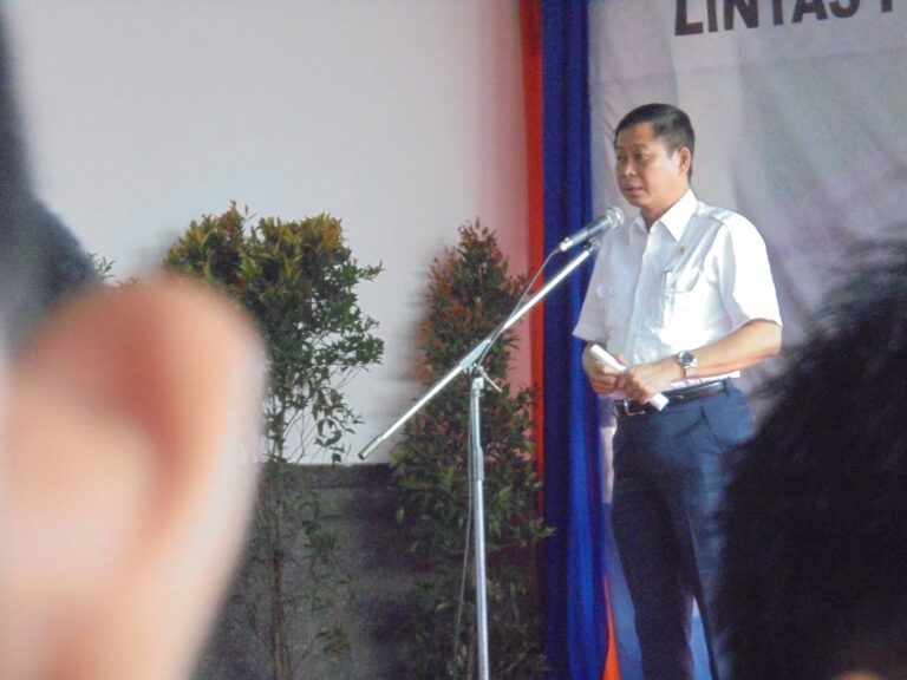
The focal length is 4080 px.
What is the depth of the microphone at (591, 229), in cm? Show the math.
Opposite edges: (555, 250), (622, 212)
Physical size parallel to the image plane: about 18.2 cm
Size in the image = sqrt((622 - 555)^2 + (250 - 212)^2) = 77 px
Depth = focal length * physical size / size in the image = 4080 * 18.2 / 77 = 964.4 cm
